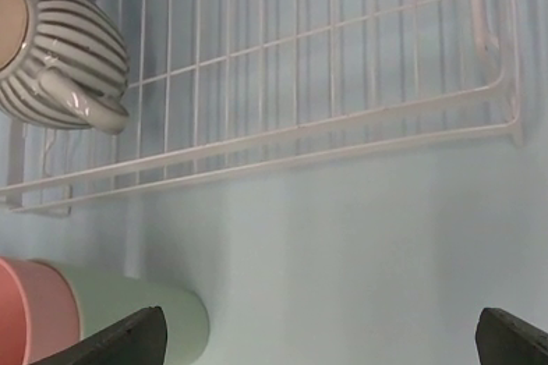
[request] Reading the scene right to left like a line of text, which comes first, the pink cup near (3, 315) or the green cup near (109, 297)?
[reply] The green cup
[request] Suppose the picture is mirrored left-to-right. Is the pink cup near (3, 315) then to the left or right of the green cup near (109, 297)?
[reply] Right
